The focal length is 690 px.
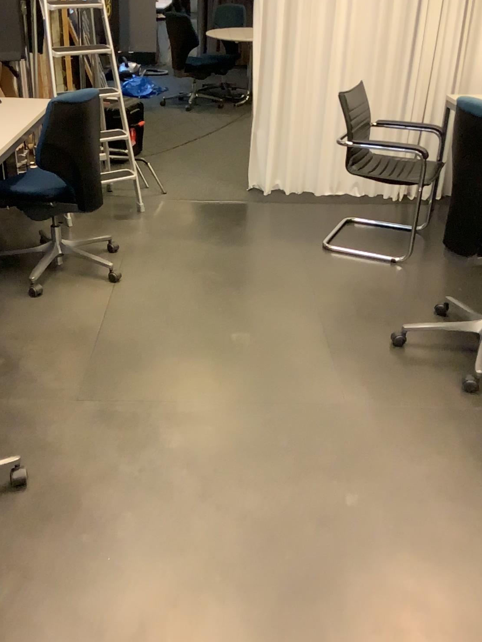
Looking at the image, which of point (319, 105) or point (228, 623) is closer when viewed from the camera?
point (228, 623)

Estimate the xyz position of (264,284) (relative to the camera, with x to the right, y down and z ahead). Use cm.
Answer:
(12, -18, 345)

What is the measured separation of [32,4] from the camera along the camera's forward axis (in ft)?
12.4

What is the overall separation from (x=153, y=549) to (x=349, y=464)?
70 centimetres

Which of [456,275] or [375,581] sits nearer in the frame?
[375,581]

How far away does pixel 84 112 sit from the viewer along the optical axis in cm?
307

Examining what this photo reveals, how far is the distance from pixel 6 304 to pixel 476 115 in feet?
6.92

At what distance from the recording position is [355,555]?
193 centimetres

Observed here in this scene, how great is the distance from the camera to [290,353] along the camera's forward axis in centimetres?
288

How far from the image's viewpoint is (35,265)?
333 centimetres

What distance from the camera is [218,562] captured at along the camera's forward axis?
188 centimetres

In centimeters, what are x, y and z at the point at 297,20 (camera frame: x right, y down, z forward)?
(35, -186, 420)

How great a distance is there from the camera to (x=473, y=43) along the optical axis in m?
4.27

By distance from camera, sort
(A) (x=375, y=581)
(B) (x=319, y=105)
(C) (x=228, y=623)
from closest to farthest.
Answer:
1. (C) (x=228, y=623)
2. (A) (x=375, y=581)
3. (B) (x=319, y=105)

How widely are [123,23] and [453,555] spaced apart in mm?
3409

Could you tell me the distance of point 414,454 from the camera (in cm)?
233

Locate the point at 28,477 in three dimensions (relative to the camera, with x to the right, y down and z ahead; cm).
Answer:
(-65, 48, 214)

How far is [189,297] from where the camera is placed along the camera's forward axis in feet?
10.8

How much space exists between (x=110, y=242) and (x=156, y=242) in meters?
0.26

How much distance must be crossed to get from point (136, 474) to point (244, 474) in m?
0.34

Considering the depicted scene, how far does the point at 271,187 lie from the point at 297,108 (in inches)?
21.7

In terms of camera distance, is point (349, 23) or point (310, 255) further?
point (349, 23)

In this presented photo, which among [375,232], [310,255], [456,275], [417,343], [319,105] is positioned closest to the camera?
[417,343]
